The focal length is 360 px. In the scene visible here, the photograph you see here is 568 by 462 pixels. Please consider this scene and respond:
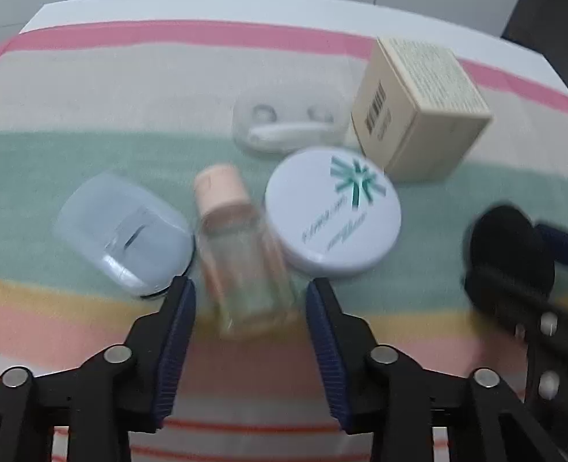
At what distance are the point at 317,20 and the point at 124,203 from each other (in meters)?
0.20

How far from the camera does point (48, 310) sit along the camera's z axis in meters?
0.11

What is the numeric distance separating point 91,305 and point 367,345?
0.10 metres

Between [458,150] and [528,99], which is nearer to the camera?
[458,150]

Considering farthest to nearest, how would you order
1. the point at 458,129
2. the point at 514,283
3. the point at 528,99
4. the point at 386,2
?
the point at 386,2 > the point at 528,99 > the point at 458,129 > the point at 514,283

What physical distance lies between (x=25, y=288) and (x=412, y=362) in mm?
140

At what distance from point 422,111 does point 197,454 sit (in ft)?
0.48

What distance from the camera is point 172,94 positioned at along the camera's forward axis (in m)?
0.17

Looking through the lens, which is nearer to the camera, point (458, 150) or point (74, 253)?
point (74, 253)

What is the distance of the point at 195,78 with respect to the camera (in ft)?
0.59

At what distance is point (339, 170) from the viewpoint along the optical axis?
0.14 meters

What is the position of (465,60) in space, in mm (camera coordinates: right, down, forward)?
(152, -133, 235)

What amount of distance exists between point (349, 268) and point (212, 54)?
153mm

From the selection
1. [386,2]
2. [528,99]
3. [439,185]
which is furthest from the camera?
[386,2]

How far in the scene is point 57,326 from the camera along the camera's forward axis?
11.1cm

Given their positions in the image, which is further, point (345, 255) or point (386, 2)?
point (386, 2)

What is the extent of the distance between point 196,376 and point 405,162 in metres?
0.12

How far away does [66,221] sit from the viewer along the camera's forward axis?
126 millimetres

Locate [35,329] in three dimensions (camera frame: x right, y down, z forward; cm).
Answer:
(-9.4, 4.1, 10.8)

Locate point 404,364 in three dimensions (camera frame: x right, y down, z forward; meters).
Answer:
(0.029, 0.032, 0.077)

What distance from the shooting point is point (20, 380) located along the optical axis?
59 millimetres

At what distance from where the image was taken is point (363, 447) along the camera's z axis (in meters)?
0.11

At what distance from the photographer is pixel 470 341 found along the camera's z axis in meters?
0.13
